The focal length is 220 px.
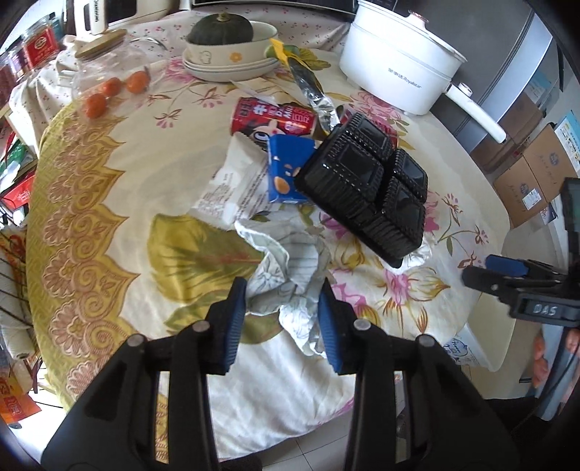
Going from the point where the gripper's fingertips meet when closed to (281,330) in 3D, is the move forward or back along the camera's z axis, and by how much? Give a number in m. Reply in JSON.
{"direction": "forward", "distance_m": 0.031}

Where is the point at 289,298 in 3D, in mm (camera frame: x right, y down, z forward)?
(5, 35, 108)

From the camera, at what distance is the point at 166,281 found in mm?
163

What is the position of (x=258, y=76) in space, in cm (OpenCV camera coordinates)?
(-3.5, -23.9, 29.2)

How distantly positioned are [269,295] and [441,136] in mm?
460

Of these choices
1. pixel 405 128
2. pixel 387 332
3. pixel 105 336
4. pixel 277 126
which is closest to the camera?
pixel 105 336

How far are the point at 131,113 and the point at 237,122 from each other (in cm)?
18.5

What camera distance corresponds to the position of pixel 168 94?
263mm

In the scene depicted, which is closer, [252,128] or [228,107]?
[252,128]

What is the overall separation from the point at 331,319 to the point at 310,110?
0.207 metres

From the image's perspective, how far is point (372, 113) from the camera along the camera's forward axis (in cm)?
31.1

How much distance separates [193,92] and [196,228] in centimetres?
22.4

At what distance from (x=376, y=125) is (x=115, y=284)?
0.915 ft

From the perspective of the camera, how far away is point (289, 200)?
0.182 m

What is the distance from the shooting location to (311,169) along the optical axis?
5.81 inches

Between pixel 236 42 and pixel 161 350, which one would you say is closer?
pixel 161 350

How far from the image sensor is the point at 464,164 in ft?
1.031

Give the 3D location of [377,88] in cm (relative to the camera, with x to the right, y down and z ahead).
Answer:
(16.9, -24.4, 30.5)

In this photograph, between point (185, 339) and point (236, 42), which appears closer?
point (185, 339)

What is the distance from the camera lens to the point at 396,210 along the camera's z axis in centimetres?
14.6

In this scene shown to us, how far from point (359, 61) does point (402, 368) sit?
16.70 inches

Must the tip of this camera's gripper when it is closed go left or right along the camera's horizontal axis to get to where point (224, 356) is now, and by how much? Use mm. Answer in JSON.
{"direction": "left", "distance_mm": 18}

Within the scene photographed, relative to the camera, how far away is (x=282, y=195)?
0.176 metres

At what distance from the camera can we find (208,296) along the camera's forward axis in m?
0.164

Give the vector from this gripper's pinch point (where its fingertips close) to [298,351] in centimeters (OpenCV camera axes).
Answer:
(1.5, 6.2, 2.6)

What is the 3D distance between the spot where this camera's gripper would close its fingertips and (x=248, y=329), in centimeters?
5.7

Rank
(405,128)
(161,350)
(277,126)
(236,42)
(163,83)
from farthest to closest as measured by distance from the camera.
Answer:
(405,128) > (163,83) > (236,42) > (277,126) > (161,350)
